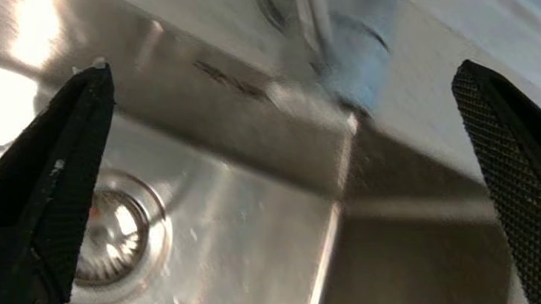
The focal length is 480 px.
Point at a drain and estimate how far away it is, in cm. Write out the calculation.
Position in the image: (124, 248)
Edges: (111, 303), (140, 181)
Apparent size = sqrt((140 - 111)^2 + (303 - 181)^2) = 125 px
Real size: about 11.3 cm
Depth = focal length * real size / apparent size = 480 * 11.3 / 125 = 43.4 cm
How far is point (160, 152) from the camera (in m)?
0.461
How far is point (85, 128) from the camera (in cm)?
9.9
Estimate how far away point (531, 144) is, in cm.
9.3
